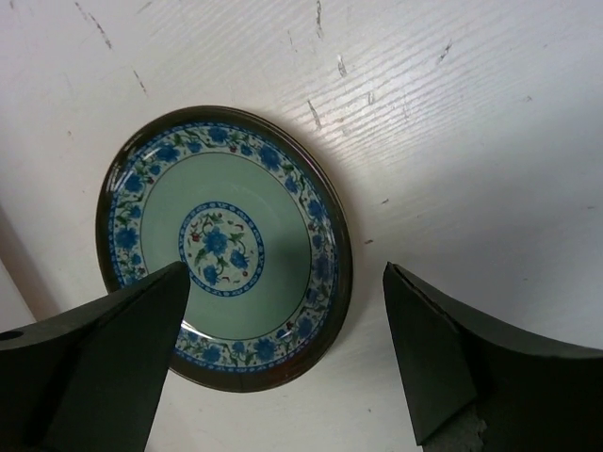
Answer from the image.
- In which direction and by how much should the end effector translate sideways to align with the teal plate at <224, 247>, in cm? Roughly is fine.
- Left 4 centimetres.
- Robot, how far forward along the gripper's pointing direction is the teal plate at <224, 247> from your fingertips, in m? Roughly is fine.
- About 0.04 metres.
